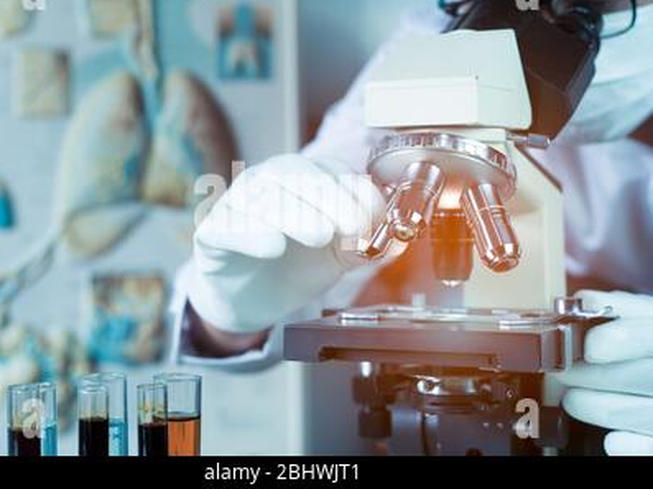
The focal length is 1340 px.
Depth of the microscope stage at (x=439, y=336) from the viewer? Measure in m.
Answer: 0.649 meters.
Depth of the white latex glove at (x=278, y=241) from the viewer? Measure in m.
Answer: 0.694 meters.
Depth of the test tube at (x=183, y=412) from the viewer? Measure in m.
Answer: 0.711 meters.
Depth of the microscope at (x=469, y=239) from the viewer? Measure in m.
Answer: 0.697 meters.
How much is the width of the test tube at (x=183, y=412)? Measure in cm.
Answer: 1.7 centimeters.
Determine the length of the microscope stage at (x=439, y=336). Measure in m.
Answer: 0.146 meters.
